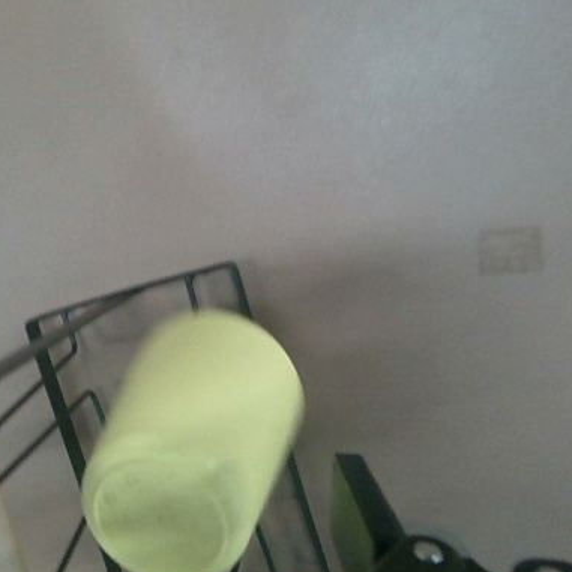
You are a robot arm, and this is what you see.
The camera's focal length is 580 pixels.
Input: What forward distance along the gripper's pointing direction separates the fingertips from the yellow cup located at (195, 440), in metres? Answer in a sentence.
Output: In the pointing direction, the distance still to close between the jaws and the yellow cup located at (195, 440) is 0.021 metres.
